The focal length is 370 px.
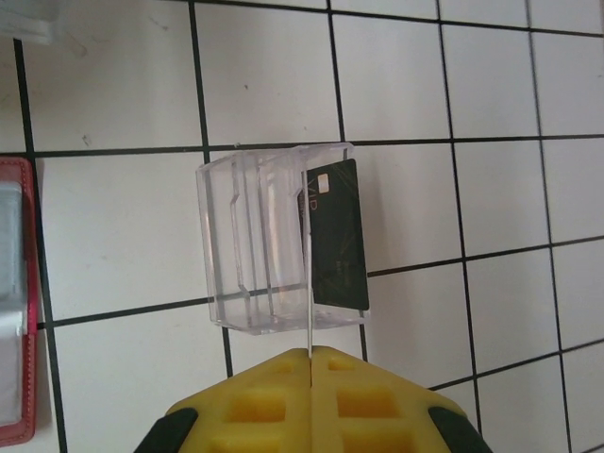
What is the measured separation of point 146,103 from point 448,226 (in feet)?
0.797

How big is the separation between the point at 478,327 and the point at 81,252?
30.4 cm

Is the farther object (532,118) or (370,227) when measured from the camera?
(532,118)

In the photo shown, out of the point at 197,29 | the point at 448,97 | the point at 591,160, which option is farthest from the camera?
the point at 591,160

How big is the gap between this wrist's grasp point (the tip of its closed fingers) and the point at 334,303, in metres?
0.135

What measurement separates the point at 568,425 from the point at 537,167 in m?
0.242

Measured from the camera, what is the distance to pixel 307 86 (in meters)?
0.270

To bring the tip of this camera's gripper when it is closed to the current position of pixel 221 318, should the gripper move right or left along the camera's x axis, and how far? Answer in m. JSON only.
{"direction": "left", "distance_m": 0.055}

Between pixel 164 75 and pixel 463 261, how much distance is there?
10.51 inches

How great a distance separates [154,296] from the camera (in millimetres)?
234

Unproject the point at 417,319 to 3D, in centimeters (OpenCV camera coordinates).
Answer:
(9.2, 7.0, 29.5)

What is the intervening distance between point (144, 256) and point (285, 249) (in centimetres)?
9.2

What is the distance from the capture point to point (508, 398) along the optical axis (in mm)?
322

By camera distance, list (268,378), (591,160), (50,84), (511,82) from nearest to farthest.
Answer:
(268,378)
(50,84)
(511,82)
(591,160)

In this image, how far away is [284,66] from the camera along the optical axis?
0.265m

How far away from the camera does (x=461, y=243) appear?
309 millimetres

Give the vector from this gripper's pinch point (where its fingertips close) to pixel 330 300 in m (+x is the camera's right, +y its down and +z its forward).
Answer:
(0.016, 0.009, 0.137)

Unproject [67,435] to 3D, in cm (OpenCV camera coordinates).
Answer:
(-13.8, 12.1, 21.8)

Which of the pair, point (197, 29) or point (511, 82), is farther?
point (511, 82)

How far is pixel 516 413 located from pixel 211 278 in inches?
11.48

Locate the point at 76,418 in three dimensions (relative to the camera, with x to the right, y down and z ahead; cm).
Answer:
(-13.4, 11.2, 21.9)

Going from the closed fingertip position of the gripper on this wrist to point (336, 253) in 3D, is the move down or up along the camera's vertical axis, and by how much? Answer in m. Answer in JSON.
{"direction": "up", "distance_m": 0.021}

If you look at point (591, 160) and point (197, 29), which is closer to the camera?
point (197, 29)

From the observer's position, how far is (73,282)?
0.220m

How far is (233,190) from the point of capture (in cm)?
25.1

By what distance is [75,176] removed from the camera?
22.2 cm

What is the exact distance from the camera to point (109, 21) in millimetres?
229
